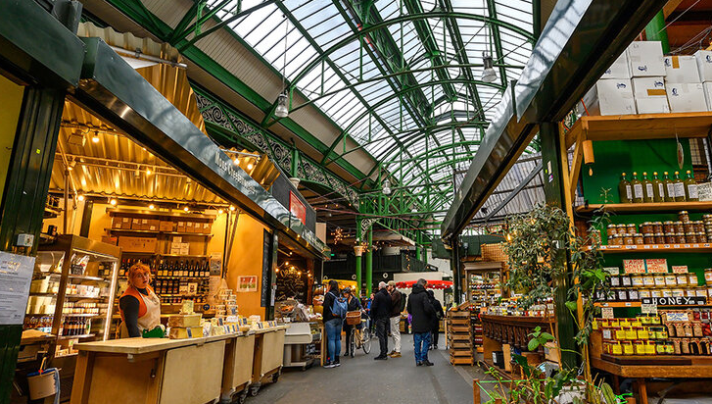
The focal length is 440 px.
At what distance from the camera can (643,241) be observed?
186 inches

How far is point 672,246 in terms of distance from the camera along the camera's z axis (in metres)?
4.59

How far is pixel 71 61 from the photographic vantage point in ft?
9.50

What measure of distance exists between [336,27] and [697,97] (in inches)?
388

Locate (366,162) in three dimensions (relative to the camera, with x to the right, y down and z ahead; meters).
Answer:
(0.51, -1.86, 20.73)

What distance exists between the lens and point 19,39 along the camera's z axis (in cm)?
245

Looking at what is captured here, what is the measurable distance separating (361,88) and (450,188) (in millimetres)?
12203

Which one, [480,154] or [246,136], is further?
[246,136]

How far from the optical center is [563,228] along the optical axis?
3.47 metres

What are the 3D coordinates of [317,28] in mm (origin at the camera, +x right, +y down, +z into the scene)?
(-1057, -4808, 12277)

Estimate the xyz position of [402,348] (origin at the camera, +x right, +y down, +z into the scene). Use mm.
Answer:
(1310, 4145, 12621)

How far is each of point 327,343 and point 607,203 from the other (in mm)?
5834

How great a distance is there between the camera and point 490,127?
6.03 metres

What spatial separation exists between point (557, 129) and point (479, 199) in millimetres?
4024

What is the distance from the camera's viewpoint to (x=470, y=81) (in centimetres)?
1321

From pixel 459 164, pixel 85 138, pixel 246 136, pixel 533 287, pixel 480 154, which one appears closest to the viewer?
pixel 533 287

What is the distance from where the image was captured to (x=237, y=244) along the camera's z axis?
357 inches

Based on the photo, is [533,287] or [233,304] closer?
[533,287]

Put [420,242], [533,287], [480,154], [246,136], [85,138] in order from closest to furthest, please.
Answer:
[533,287], [85,138], [480,154], [246,136], [420,242]

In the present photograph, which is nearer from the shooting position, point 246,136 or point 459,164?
point 246,136

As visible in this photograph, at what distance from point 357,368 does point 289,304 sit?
3384 mm

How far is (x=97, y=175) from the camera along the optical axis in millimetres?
7041

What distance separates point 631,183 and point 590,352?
2107mm
